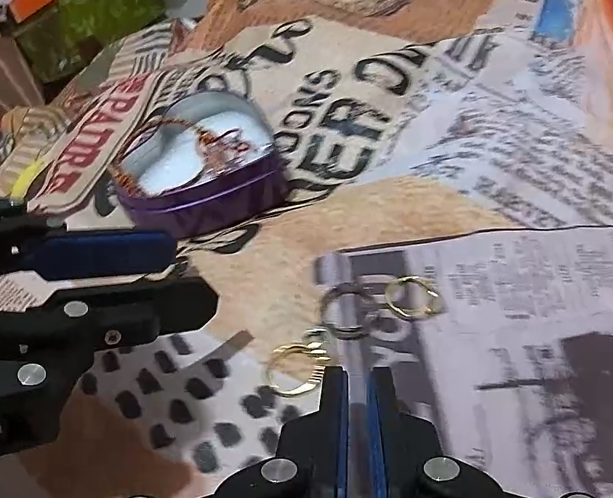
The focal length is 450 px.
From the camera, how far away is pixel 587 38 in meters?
0.41

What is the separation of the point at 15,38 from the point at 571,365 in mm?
1979

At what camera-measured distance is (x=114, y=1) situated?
4.507ft

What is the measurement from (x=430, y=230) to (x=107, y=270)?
13.3cm

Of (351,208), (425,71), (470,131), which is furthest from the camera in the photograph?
(425,71)

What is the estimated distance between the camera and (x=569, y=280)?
0.17 meters

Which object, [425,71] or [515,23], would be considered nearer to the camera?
[425,71]

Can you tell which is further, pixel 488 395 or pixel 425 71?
pixel 425 71

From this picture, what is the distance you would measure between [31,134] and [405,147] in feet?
2.98

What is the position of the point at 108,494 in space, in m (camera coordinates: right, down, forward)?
(-0.067, 0.079, 0.121)

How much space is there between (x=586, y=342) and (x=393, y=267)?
88mm

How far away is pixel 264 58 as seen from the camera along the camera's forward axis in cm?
37.4

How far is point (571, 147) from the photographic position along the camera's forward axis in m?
0.22

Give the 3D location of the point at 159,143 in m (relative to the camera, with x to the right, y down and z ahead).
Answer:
(-0.096, -0.069, 0.277)

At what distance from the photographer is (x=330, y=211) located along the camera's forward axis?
0.656ft

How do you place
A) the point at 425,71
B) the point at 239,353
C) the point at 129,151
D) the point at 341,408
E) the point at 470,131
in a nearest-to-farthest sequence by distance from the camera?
1. the point at 341,408
2. the point at 239,353
3. the point at 470,131
4. the point at 129,151
5. the point at 425,71

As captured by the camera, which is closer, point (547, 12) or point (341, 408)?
point (341, 408)

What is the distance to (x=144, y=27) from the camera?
1.56 m

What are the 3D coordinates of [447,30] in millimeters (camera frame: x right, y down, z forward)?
(136, -221, 397)

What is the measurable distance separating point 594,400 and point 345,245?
4.72 inches

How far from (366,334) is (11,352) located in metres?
0.12

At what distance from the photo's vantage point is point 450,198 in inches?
7.70

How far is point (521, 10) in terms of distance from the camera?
1.533 feet
